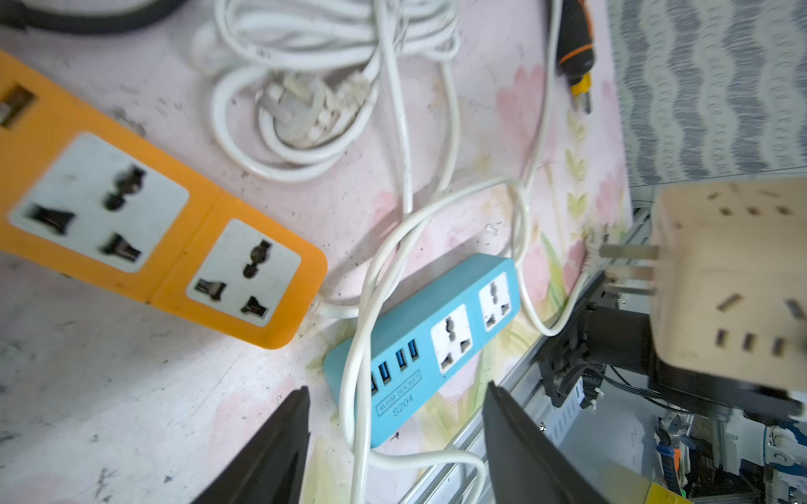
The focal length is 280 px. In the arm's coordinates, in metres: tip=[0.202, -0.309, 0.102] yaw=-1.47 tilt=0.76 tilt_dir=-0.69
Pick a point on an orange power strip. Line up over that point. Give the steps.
Orange power strip: at (166, 227)
Where the gripper would land: (313, 340)
Offset right in the picture ~ -0.067 m
Offset up in the picture ~ 0.058 m
Picture right, in the arm's axes = (cos(yaw), sin(yaw)) = (cos(-1.47), sin(-1.47)) = (0.101, -0.995)
Picture up, in the arm's axes = (-sin(yaw), cos(yaw)) = (0.995, 0.101)
Move = offset right * picture right + offset up * picture up = -0.067 * (0.101, -0.995) + 0.058 * (0.995, 0.101) = (0.051, 0.073) m
Goal = tip + move = (0.202, -0.309) + (0.051, 0.073) = (0.253, -0.236) m
Distance to move = sqrt(0.051**2 + 0.073**2) = 0.089 m
Already lined up (within 0.02 m)? 0.089 >= 0.02, so no
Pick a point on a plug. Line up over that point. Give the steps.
Plug: at (730, 283)
Where the gripper would land: (313, 340)
Offset right in the picture ~ 0.086 m
Offset up in the picture ~ 0.039 m
Picture right, in the arm's axes = (cos(yaw), sin(yaw)) = (cos(-1.47), sin(-1.47)) = (0.101, -0.995)
Picture up, in the arm's axes = (-sin(yaw), cos(yaw)) = (0.995, 0.101)
Move = offset right * picture right + offset up * picture up = 0.086 * (0.101, -0.995) + 0.039 * (0.995, 0.101) = (0.047, -0.082) m
Goal = tip + move = (0.202, -0.309) + (0.047, -0.082) = (0.249, -0.391) m
Distance to move = sqrt(0.047**2 + (-0.082)**2) = 0.095 m
Already lined up (within 0.02 m)? 0.095 >= 0.02, so no
